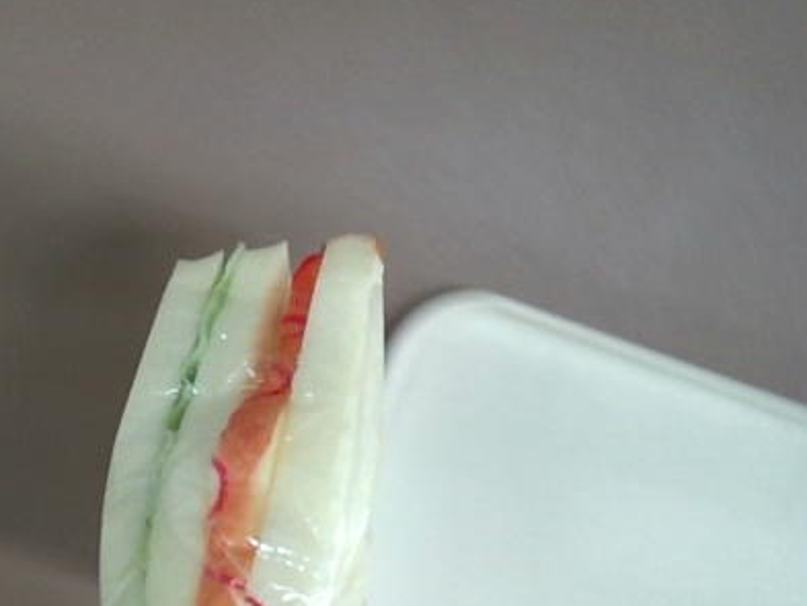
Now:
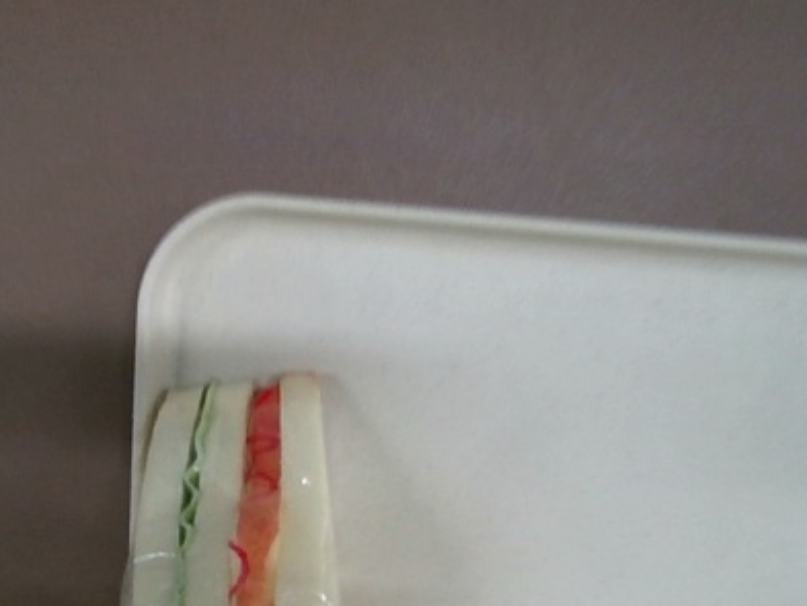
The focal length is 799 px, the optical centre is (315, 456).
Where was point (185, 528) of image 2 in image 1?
moved
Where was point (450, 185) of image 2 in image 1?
[627, 325]
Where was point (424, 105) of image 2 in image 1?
[629, 265]
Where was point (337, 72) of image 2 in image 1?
[578, 225]
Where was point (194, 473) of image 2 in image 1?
moved
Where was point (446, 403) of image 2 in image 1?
[574, 471]
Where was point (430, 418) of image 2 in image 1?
[559, 478]
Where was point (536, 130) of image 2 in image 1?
[697, 303]
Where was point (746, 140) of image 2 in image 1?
out of view
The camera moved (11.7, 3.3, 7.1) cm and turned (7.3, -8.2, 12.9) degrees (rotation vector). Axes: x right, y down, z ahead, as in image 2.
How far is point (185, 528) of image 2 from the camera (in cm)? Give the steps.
Match in image 1: it moved, so can't triangulate
Depth by eye ≈ 19.3 cm
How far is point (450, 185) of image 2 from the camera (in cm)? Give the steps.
Match in image 1: (627, 325)
Lens distortion: small
With the camera's turn undone = (627, 325) rotated by (-7.3, 8.2, -12.9) degrees = (731, 340)
Disparity in x = 731 − 450 = 281 px
Pixels from centre = 731 − 315 = 416 px
Depth = (focal length × move right − pixels from centre × move ahead) / disparity = (799 × 11.7 − 416 × 7.1) / 281 = (9348.3 − 2953.6) / 281 = 6394.7 / 281 = 22.8 cm
